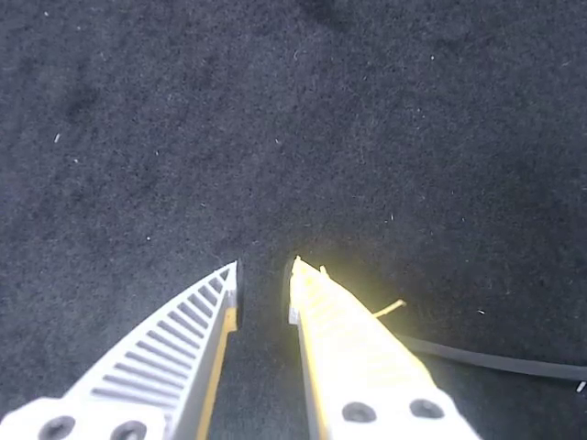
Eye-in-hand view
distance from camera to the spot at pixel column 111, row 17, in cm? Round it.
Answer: About 16 cm
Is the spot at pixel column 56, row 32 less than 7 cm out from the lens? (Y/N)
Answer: N
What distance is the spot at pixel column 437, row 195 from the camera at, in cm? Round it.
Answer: About 15 cm
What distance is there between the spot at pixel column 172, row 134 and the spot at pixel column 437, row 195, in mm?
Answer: About 99 mm
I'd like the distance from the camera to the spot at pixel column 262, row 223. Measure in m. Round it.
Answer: About 0.15 m
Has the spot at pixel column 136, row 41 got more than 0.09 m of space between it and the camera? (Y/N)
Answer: Y
